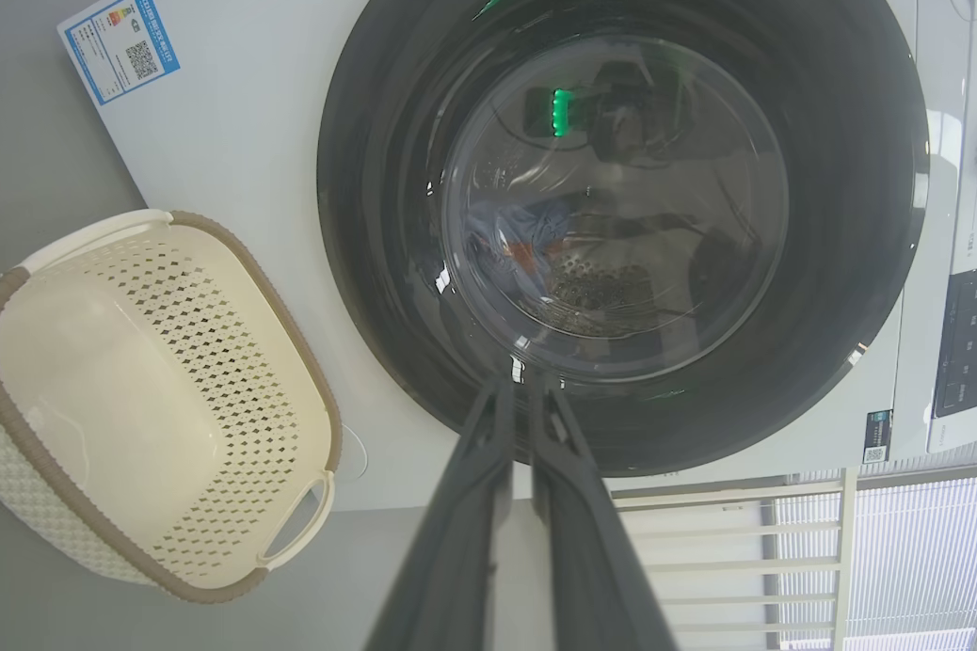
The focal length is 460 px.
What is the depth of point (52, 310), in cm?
38.0
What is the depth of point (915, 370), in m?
0.42
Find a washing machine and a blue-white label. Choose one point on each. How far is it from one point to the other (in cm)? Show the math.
Washing machine: pixel (644, 183), depth ≈ 39.3 cm
Blue-white label: pixel (121, 45), depth ≈ 38.7 cm
Gap in the image plane ≈ 48.6 cm
Depth gap = 39.3 − 38.7 = 0.6 cm
Distance = √(gap in the image plane² + depth gap²) = √(48.6² + 0.6²) = 48.6 cm
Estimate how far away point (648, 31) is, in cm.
34.0
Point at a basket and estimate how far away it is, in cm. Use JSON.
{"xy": [134, 409], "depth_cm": 43.5}
